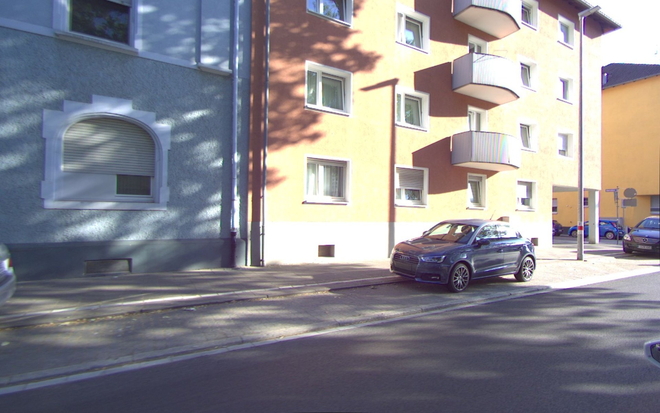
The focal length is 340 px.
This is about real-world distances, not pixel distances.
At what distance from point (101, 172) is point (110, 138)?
83cm

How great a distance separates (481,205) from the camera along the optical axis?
45.8 feet

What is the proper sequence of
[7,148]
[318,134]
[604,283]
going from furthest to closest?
[318,134] → [604,283] → [7,148]

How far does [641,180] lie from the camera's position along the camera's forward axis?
2741 cm

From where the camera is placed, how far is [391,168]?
11.5 m

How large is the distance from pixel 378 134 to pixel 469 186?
213 inches

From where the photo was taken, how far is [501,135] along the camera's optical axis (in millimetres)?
12718

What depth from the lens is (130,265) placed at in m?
7.65

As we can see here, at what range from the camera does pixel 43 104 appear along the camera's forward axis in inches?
272

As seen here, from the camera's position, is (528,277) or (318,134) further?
(318,134)

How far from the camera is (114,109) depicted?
753 centimetres

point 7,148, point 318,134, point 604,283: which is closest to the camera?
point 7,148

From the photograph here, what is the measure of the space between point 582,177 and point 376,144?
14.1m

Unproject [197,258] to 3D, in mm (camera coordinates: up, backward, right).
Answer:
(-1171, -8344, -3318)

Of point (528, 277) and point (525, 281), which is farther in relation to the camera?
point (528, 277)

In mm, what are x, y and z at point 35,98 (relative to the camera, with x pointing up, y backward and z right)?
(2150, -6875, -6025)

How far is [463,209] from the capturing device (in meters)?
13.4

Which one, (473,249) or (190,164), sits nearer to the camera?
(473,249)

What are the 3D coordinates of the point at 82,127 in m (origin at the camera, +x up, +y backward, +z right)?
(1.72, -7.41, -5.47)

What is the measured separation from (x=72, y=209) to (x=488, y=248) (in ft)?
29.4

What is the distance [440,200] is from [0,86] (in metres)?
12.4

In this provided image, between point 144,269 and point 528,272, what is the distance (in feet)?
30.4

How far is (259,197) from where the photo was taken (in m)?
9.14
